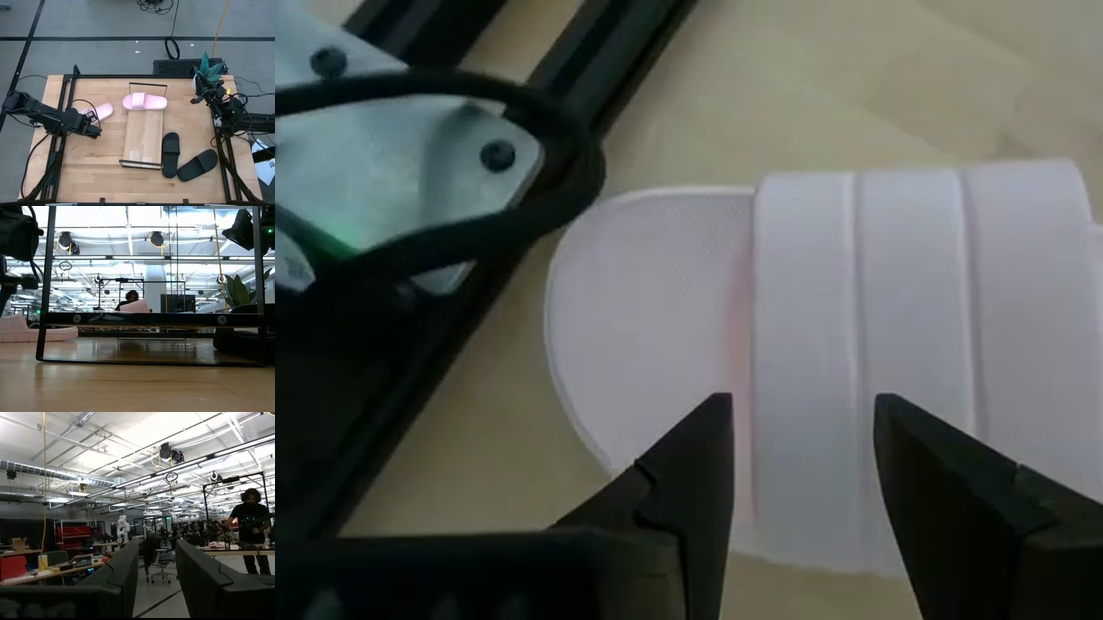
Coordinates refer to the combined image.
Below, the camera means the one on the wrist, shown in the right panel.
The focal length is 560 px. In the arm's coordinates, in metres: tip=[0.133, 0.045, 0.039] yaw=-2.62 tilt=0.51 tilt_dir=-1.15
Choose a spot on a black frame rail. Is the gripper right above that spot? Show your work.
Black frame rail: at (525, 190)
Where the gripper would land: (779, 410)
Error right in the picture: about -0.070 m
Error up in the picture: about 0.060 m
Picture right, in the arm's axes = (cos(yaw), sin(yaw)) = (cos(-2.62), sin(-2.62)) = (-0.867, -0.498)
Picture up, in the arm's axes = (-sin(yaw), cos(yaw)) = (0.498, -0.867)
Move = error right * picture right + error up * picture up = -0.070 * (-0.867, -0.498) + 0.060 * (0.498, -0.867) = (0.091, -0.017) m
Target = tip + move = (0.133, 0.045) + (0.091, -0.017) = (0.224, 0.028) m
Length of the move = sqrt(0.091^2 + (-0.017)^2) = 0.093 m
Lined up (within 0.02 m)? 0.093 >= 0.02, so no
